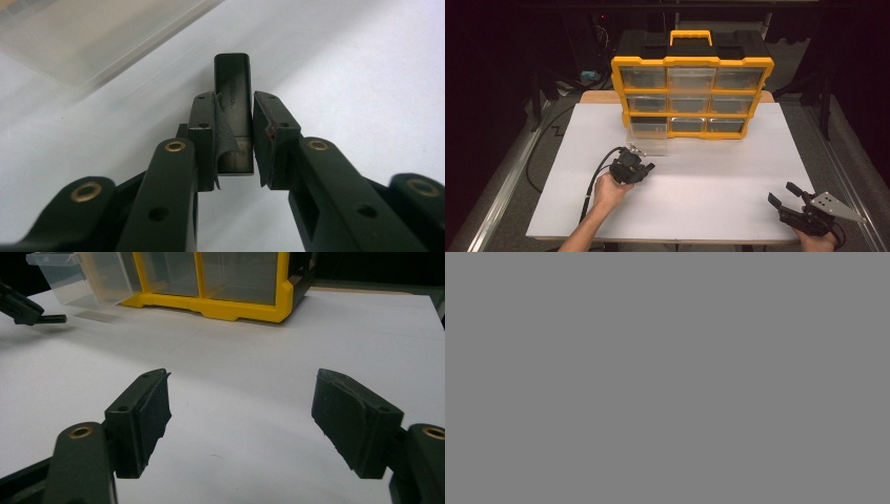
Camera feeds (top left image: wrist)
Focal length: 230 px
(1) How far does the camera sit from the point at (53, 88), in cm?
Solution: About 13.4 centimetres.
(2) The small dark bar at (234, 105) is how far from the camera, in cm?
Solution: About 10.5 centimetres.
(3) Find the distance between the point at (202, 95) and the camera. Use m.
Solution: About 0.106 metres.
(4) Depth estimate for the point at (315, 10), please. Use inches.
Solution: About 6.0 inches.
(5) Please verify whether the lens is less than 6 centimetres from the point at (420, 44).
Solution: No.
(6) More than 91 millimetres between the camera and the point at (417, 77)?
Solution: Yes.
